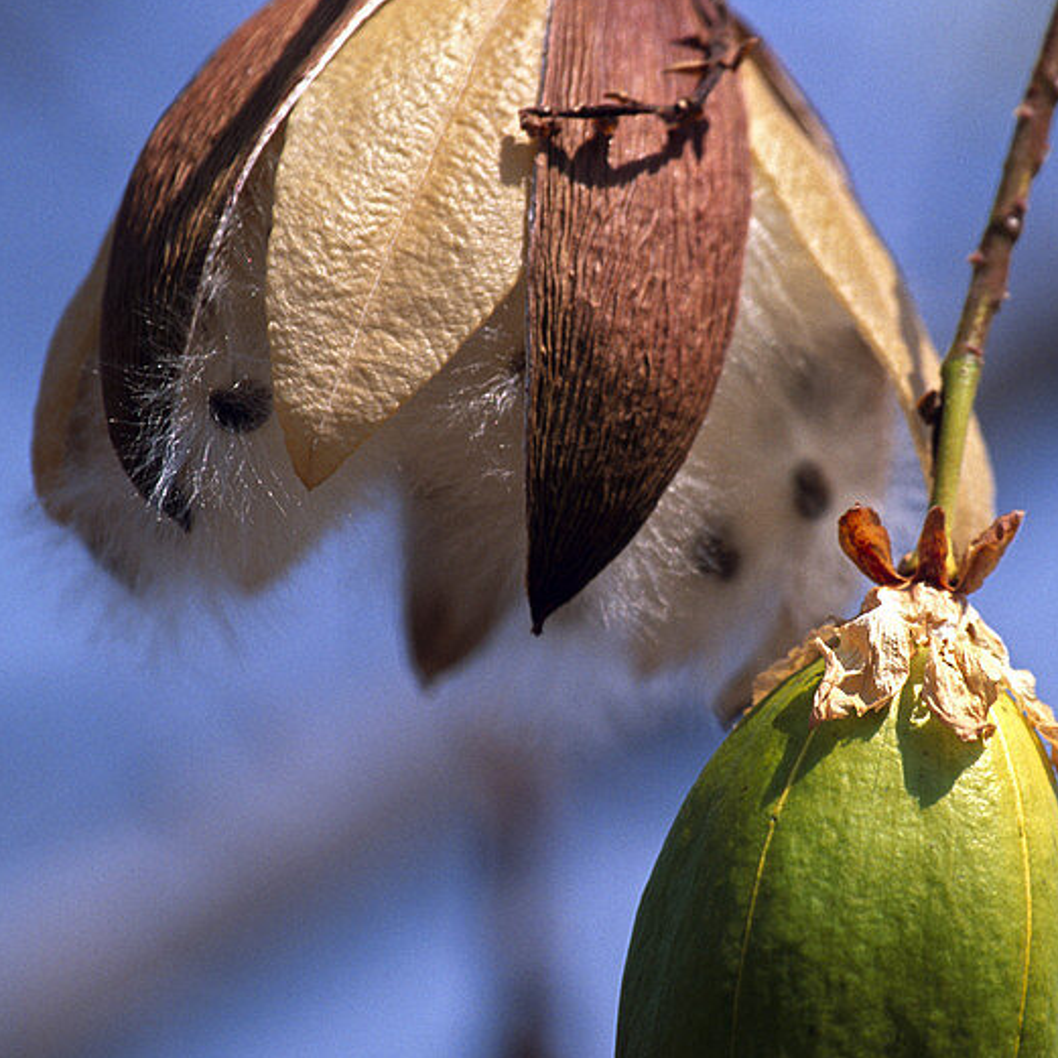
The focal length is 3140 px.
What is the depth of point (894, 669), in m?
0.288
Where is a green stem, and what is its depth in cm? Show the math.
Pixel: (953, 427)
Endpoints: (947, 524), (961, 348)
Span in the image = √((961 − 947)² + (524 − 348)²) = 177 px
True span ≈ 1.7 cm
Depth = focal length × true span ÷ span in the image = 3140 × 1.7 ÷ 177 = 30.2 cm
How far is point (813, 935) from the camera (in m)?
0.270
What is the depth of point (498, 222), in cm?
31.5
